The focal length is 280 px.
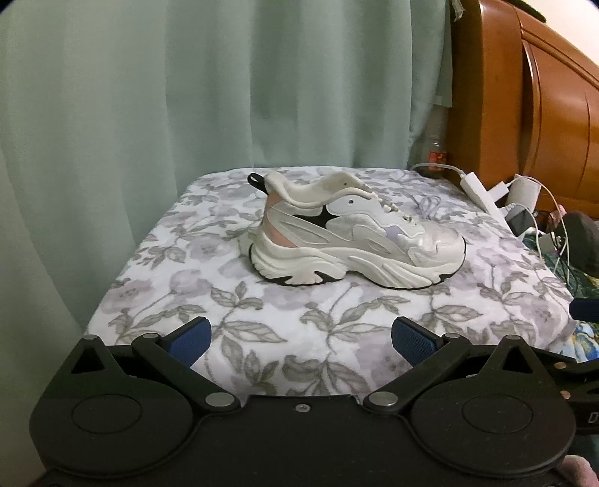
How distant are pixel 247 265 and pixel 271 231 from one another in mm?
71

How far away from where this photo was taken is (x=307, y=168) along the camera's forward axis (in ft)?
2.210

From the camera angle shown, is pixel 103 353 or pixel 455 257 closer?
pixel 103 353

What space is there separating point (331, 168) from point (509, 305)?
522mm

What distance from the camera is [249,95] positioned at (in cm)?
57.5

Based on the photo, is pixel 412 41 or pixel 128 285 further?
pixel 412 41

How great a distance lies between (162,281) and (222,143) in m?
0.433

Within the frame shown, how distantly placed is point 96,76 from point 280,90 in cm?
41.3

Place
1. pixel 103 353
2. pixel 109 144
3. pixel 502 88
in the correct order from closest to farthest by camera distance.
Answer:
pixel 103 353
pixel 109 144
pixel 502 88

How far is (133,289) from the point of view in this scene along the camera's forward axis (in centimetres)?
29.6

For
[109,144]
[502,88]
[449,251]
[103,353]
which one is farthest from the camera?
[502,88]

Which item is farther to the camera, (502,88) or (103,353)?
(502,88)

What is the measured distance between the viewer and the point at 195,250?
14.59 inches

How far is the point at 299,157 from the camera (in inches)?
26.28

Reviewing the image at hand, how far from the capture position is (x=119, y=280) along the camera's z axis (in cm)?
31.1

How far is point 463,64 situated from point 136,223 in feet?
2.583

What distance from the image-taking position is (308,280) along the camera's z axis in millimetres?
305

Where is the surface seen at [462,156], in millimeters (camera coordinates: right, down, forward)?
(384, -225, 571)

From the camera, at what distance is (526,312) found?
0.249 meters

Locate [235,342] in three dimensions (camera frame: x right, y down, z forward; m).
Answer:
(-0.063, 0.084, 0.240)

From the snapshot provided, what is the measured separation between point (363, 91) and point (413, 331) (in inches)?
25.12

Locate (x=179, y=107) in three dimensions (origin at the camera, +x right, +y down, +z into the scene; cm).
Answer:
(-28.5, -32.6, 53.6)

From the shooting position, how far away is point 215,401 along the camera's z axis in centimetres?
5.9
